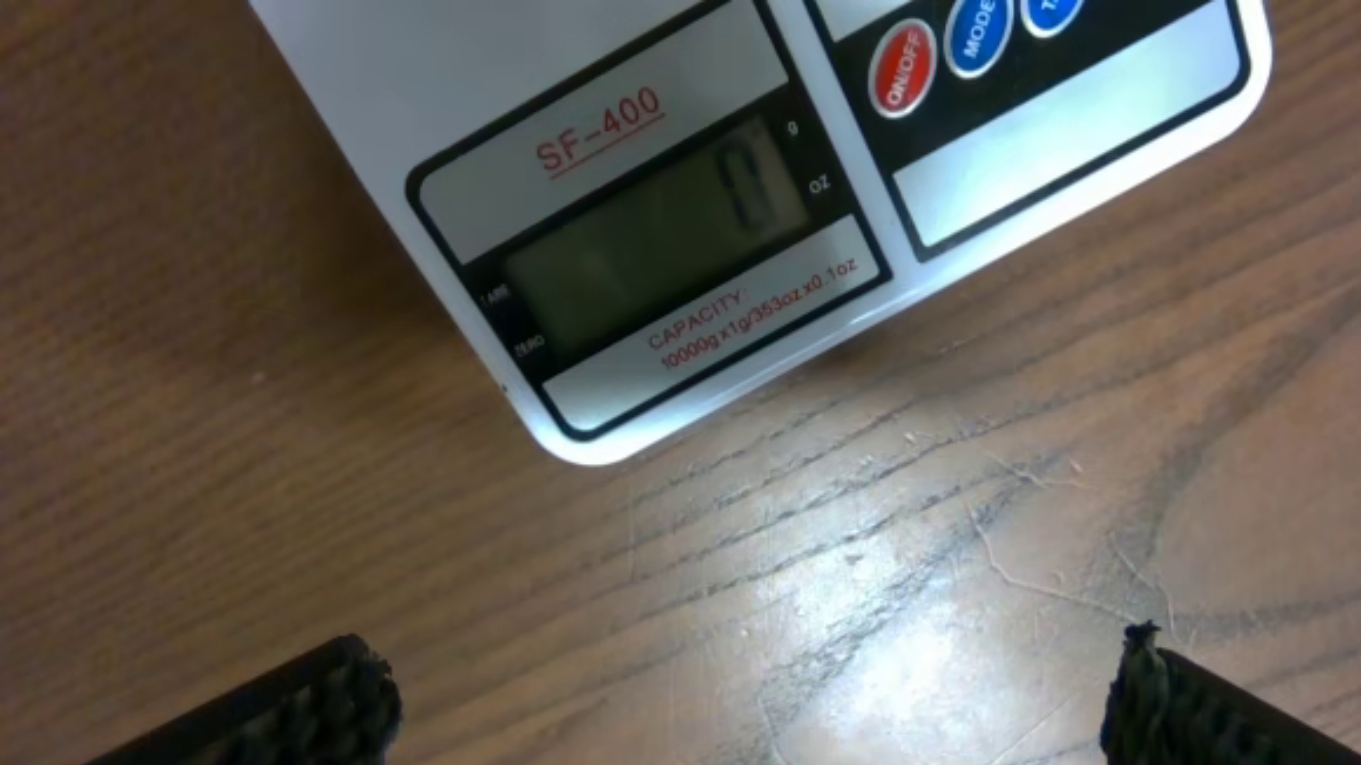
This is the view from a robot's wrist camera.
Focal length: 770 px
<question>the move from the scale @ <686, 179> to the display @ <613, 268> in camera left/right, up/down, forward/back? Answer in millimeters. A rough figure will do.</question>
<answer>left 13 mm / down 15 mm / forward 4 mm</answer>
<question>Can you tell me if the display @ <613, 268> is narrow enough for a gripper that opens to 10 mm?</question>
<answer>no</answer>
